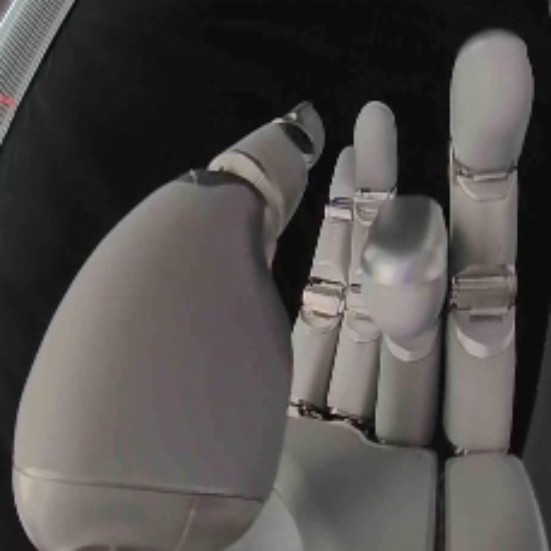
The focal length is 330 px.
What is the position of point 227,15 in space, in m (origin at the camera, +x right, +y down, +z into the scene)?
(-0.127, -0.556, 0.755)

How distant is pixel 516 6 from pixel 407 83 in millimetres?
340

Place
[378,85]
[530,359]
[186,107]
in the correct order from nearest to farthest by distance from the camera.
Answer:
[530,359]
[378,85]
[186,107]

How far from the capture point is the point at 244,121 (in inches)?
26.84

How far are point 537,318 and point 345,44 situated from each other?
1.932ft

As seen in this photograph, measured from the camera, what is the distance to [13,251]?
2.817 ft

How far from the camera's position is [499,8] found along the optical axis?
1.748ft

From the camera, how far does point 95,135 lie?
0.828 m

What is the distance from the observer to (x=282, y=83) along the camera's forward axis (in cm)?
66.7

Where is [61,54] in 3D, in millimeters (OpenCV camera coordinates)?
(-852, -682, 994)

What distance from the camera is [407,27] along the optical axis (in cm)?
59.6

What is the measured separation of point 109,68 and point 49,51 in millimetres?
508

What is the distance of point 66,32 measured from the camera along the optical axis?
1021 mm

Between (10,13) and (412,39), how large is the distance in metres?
1.483

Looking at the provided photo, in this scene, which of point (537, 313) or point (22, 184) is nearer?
point (537, 313)

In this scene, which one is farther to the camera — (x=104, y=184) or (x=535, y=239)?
(x=104, y=184)

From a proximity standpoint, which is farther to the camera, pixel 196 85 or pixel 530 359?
pixel 196 85

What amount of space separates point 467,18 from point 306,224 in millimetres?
525

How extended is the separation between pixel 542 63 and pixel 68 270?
120.5 centimetres

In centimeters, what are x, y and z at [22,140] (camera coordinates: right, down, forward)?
(-95.5, -38.2, 95.9)

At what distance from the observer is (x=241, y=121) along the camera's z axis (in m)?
0.683

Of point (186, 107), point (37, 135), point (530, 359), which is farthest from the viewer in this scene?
point (37, 135)

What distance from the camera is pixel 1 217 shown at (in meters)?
0.916
